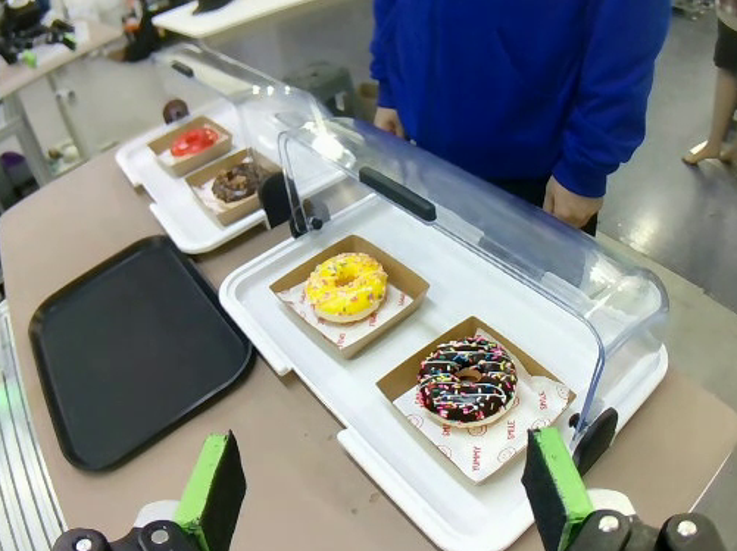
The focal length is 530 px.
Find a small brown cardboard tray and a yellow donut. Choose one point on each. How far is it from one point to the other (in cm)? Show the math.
Small brown cardboard tray: at (349, 337), depth ≈ 56.7 cm
Yellow donut: at (346, 287), depth ≈ 58.5 cm
Gap in the image plane ≈ 5.4 cm
Depth gap = 58.5 - 56.7 = 1.8 cm
Distance = √(gap in the image plane² + depth gap²) = √(5.4² + 1.8²) = 5.7 cm
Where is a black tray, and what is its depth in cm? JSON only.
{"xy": [137, 344], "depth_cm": 59.8}
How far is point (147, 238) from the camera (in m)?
0.734
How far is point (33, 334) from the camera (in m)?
0.610
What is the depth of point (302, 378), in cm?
52.0
